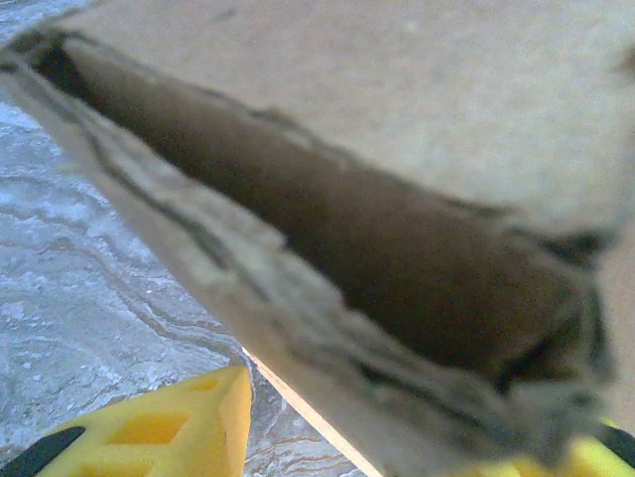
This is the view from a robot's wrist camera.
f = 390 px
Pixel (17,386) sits 6.2in from the camera.
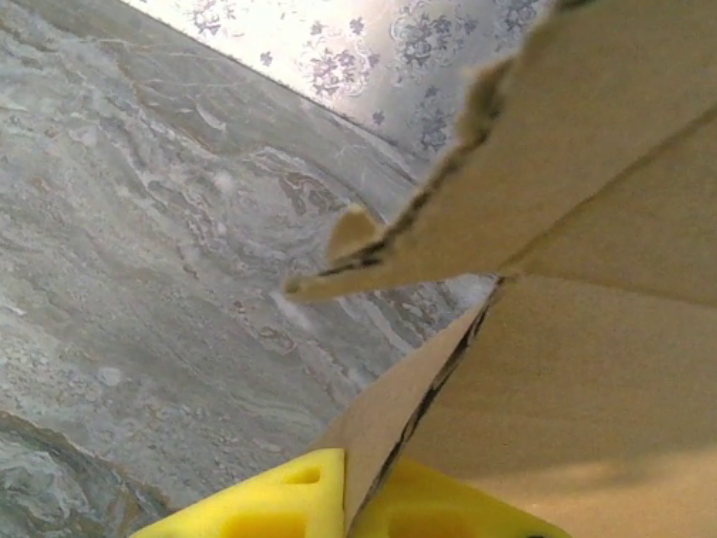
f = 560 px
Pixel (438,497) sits 2.9in from the camera.
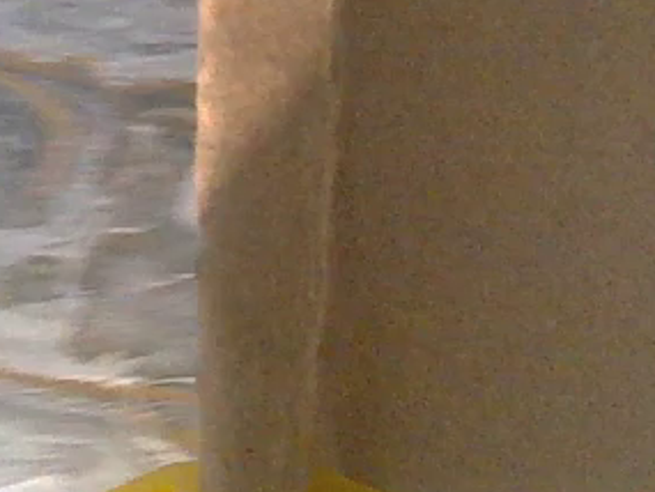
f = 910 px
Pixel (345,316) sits 4.8in from the camera.
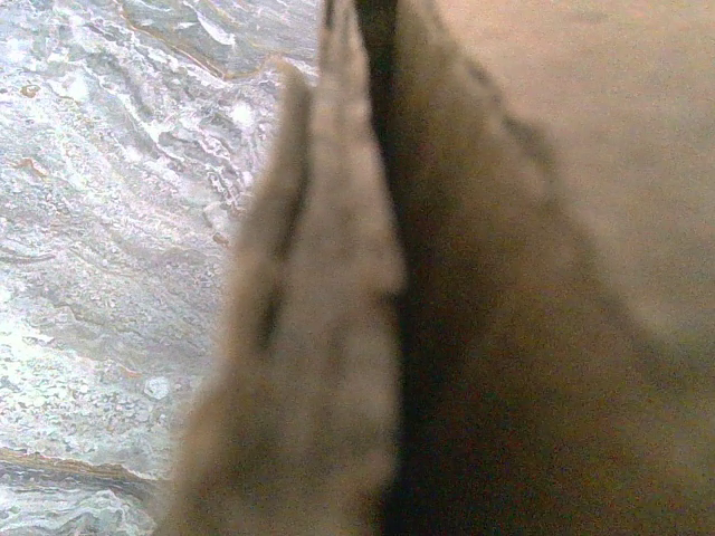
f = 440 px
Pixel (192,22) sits 11.4in from the camera.
